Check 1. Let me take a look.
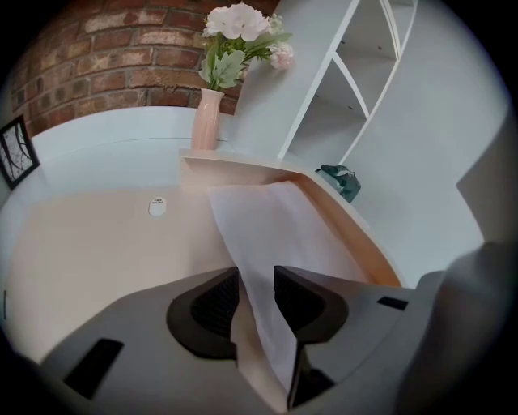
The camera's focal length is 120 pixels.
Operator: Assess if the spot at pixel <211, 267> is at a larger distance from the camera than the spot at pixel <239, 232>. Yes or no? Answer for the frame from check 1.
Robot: No
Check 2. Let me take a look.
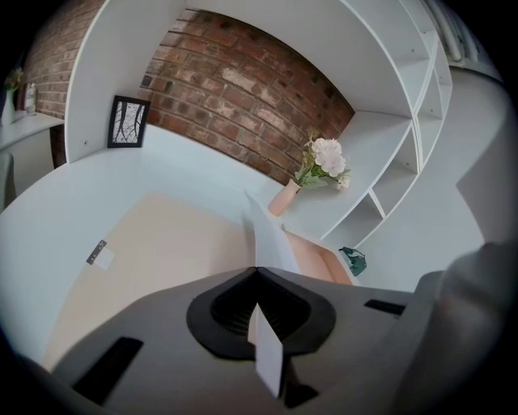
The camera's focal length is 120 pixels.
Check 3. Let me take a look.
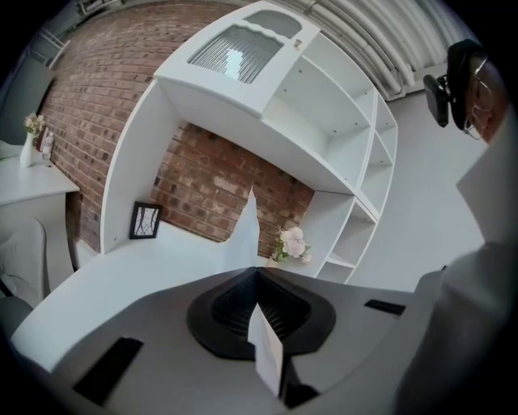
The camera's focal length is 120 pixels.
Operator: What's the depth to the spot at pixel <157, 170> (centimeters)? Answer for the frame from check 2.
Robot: 26.1 cm
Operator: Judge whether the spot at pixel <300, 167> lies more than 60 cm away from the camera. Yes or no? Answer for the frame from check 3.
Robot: No
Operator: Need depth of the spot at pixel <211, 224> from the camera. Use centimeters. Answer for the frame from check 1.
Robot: 12.9 cm
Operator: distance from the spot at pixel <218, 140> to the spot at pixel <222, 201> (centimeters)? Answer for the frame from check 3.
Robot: 27.9 cm
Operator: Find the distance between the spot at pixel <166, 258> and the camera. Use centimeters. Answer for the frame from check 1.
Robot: 9.0 cm
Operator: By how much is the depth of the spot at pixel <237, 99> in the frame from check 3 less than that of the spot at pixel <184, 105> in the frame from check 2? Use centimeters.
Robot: 9.7 cm
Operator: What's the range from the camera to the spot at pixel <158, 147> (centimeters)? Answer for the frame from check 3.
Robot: 33.0 cm
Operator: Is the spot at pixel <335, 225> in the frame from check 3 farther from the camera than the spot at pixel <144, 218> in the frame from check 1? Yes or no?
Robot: Yes
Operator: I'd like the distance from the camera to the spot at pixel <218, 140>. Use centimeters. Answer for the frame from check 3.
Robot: 49.5 cm
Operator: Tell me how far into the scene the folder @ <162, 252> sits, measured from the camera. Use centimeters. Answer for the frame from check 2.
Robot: 14.2 cm
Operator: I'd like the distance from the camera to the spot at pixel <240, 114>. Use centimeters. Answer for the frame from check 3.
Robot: 24.5 cm
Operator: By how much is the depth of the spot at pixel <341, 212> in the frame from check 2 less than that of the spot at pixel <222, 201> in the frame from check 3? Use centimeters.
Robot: 25.6 cm
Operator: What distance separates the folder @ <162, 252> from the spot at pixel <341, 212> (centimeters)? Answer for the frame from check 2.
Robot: 40.0 cm
